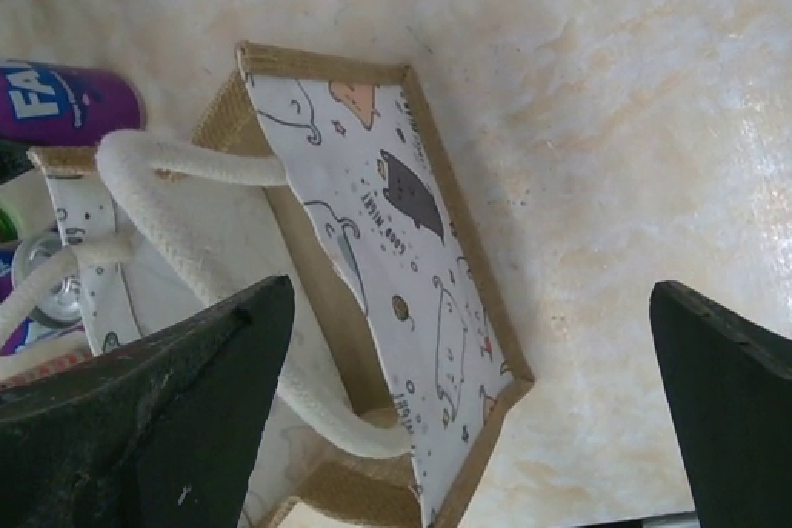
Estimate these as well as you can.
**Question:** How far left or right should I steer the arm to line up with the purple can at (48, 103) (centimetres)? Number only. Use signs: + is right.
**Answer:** -24.9

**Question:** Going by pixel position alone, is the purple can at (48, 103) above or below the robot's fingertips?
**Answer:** above

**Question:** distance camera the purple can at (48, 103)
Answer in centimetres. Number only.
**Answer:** 34.4

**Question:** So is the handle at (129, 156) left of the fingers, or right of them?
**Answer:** left

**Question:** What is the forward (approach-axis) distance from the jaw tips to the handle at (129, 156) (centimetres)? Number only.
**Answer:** 3.6

